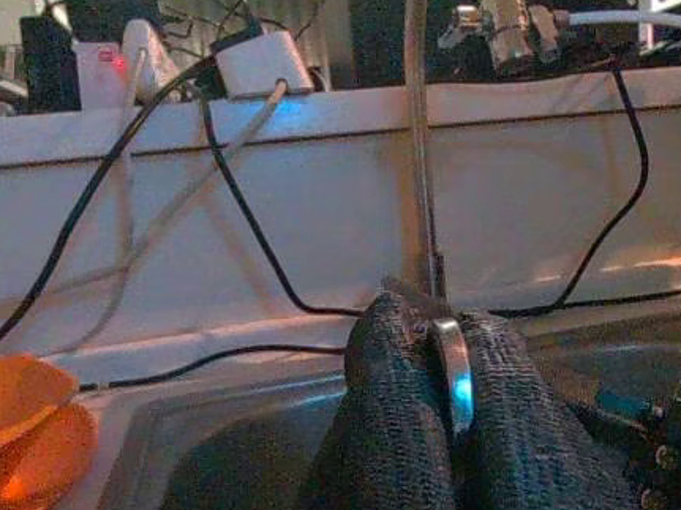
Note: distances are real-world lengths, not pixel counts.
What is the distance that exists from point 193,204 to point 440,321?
1.674 feet

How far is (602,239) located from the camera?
62.0 centimetres

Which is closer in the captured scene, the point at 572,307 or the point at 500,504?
the point at 500,504

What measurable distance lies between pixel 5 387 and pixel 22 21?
0.330 metres

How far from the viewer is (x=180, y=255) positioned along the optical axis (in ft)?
1.902

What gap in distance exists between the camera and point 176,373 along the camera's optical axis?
0.577 m

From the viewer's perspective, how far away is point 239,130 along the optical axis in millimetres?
544

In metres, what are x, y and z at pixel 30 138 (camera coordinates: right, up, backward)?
(-0.246, 0.092, -0.524)

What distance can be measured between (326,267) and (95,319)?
0.212 metres

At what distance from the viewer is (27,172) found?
1.758ft

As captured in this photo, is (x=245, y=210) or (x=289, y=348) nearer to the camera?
(x=245, y=210)

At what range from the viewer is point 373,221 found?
60.5cm

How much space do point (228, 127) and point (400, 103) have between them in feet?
0.503

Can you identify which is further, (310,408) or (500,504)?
(310,408)

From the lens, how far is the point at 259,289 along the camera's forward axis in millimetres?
599

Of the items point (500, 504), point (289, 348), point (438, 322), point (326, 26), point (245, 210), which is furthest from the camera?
point (326, 26)

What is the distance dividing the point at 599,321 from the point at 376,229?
0.775 feet

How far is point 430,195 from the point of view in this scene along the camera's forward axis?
56.6 centimetres

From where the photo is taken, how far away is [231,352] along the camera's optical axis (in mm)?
591

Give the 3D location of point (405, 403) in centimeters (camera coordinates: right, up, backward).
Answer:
(0.7, -1.6, -6.9)

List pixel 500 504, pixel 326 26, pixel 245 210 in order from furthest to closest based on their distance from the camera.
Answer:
1. pixel 326 26
2. pixel 245 210
3. pixel 500 504

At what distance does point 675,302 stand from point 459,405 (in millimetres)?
651

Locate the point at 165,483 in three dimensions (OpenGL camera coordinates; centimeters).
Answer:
(-11.0, -14.4, -39.6)
